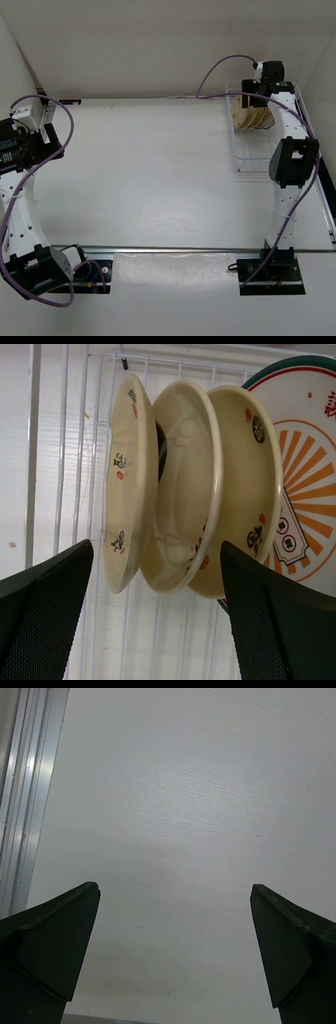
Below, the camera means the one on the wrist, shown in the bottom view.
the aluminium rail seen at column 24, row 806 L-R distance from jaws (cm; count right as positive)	-21
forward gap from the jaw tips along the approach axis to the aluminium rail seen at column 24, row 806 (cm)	21
